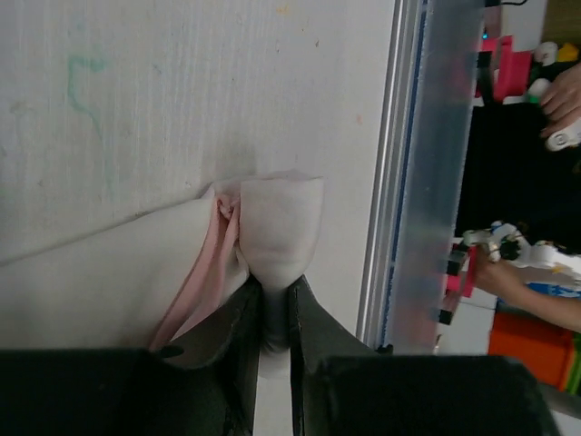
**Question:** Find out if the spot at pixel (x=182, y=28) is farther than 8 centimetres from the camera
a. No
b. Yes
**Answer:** b.

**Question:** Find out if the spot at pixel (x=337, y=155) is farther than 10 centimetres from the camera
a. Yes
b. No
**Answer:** a.

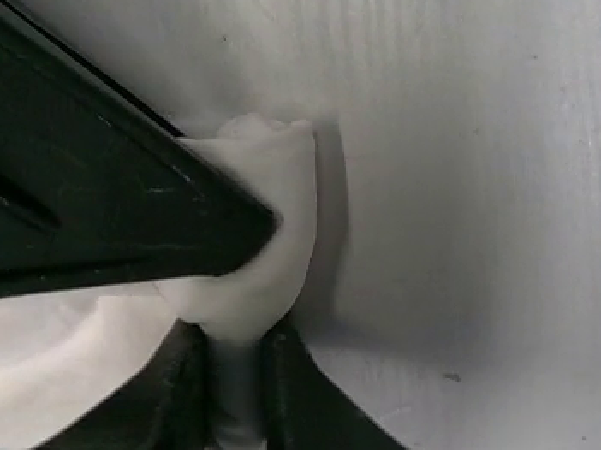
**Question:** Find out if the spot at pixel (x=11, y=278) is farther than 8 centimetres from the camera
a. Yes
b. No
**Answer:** a.

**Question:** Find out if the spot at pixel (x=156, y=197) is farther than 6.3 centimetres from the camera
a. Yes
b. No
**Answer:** a.

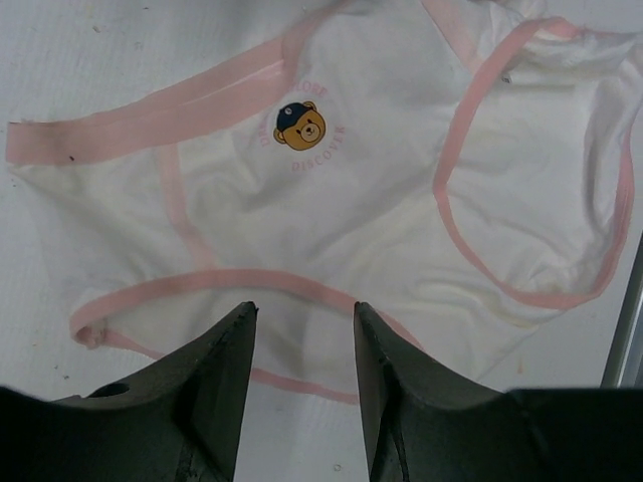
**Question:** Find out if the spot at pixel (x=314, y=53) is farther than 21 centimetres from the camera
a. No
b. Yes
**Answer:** a.

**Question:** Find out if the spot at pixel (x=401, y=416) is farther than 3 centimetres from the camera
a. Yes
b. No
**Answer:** a.

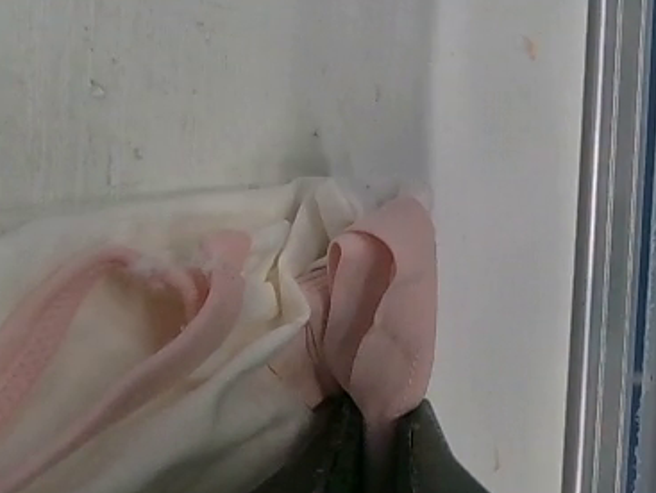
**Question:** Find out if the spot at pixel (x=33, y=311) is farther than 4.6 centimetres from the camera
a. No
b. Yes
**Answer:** b.

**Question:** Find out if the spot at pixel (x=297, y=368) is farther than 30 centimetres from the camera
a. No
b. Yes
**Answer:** a.

